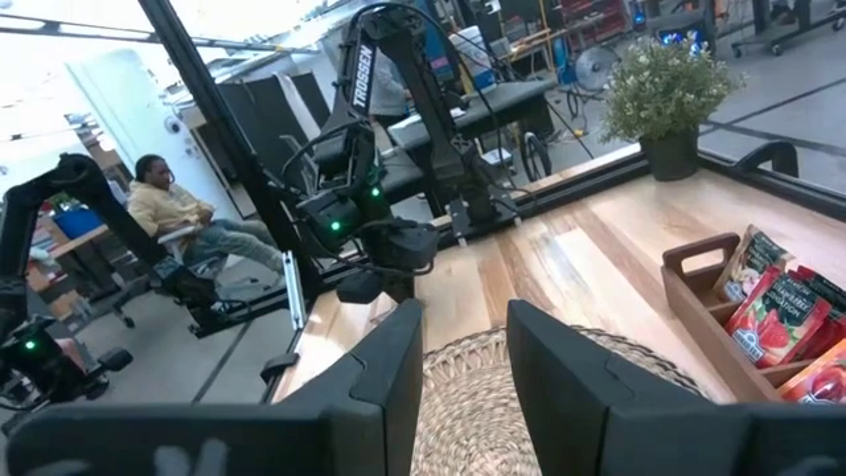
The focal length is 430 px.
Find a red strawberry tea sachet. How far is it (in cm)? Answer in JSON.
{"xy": [776, 319], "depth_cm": 31.4}
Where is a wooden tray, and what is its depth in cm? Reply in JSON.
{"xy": [703, 312], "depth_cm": 36.6}
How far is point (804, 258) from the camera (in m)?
0.437
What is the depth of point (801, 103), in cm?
274.8
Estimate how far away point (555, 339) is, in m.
0.082
